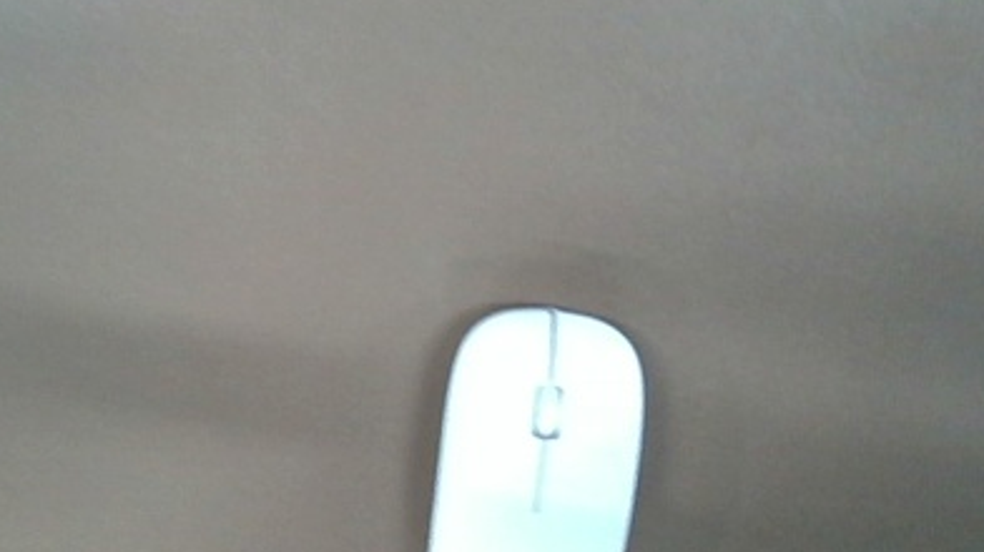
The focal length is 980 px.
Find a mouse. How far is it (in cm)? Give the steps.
Location: (538, 470)
Endpoints: (437, 467), (634, 491)
Size in the image = sqrt((634 - 437)**2 + (491 - 467)**2) = 198 px
True size ~ 5.7 cm
Depth = focal length * true size / size in the image = 980 * 5.7 / 198 = 28.2 cm
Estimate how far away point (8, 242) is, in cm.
28.6
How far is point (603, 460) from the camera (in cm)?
27.9
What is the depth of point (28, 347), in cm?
29.5
